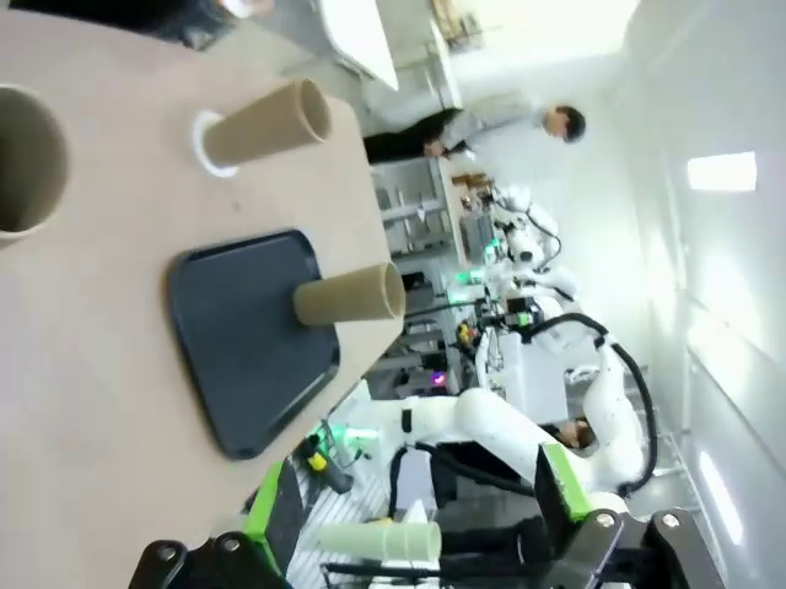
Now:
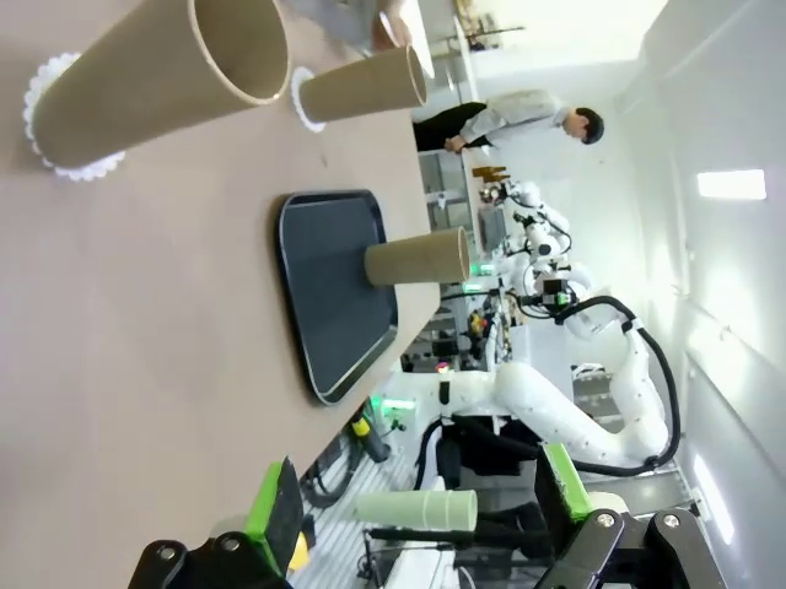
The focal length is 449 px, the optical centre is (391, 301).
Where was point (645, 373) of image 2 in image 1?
[620, 391]
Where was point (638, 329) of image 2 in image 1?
[611, 344]
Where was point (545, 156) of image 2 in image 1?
[535, 155]
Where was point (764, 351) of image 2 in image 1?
[764, 346]
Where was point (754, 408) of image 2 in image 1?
[756, 404]
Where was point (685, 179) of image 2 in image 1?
[676, 172]
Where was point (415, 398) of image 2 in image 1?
[378, 427]
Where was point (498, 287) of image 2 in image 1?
[484, 297]
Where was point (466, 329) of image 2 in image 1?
[454, 340]
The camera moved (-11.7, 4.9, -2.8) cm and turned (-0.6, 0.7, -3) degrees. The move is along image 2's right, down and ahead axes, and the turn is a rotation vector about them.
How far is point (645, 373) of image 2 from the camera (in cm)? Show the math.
Match in image 1: (620, 391)
Lens distortion: too large to triangulate
Estimated depth ≈ 99.3 cm
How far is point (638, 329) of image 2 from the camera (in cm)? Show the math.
Match in image 1: (611, 344)
Lens distortion: too large to triangulate
Estimated depth ≈ 103.9 cm
